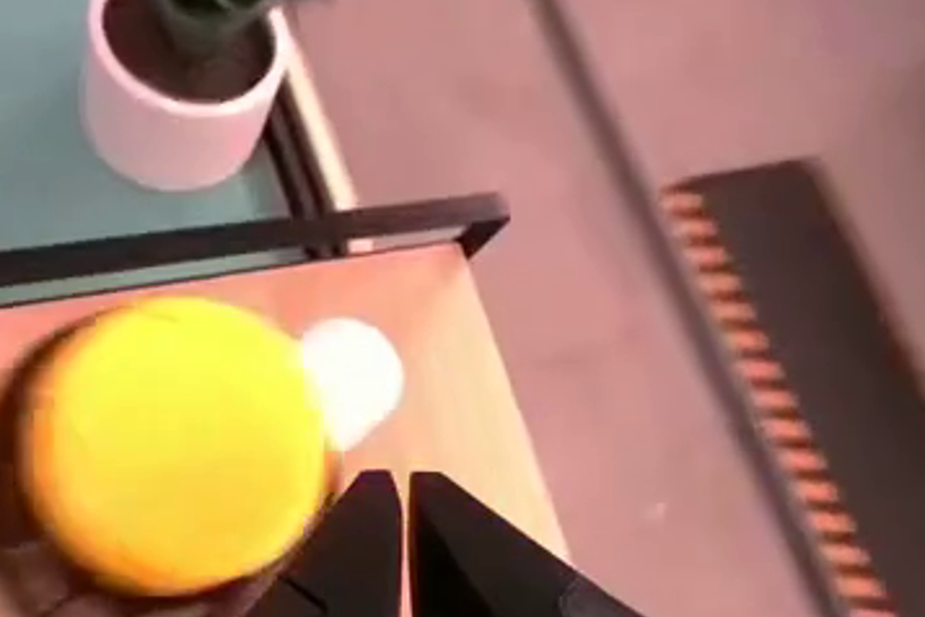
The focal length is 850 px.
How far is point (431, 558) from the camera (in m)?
0.089
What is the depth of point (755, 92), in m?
2.078
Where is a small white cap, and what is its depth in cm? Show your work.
Pixel: (351, 379)
Edge pixels: (338, 320), (374, 428)
Apparent span = √((374 − 338)² + (428 − 320)²) = 114 px
Actual span ≈ 3.2 cm
Distance = focal length × actual span ÷ apparent span = 850 × 3.2 ÷ 114 = 23.9 cm
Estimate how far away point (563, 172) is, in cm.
178.6
